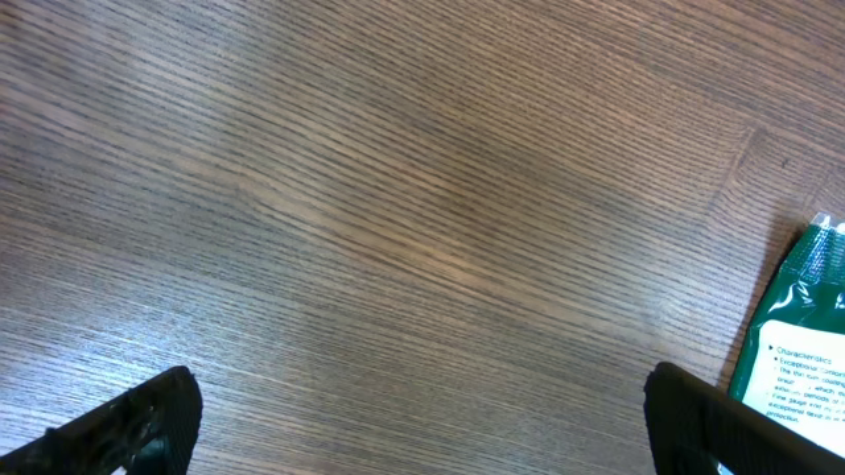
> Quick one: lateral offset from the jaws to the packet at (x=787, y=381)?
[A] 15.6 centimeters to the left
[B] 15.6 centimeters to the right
[B] 15.6 centimeters to the right
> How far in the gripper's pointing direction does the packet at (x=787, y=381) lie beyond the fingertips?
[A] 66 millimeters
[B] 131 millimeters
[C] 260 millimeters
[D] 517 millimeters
[A] 66 millimeters
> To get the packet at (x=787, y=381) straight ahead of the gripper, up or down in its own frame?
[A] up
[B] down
[B] down
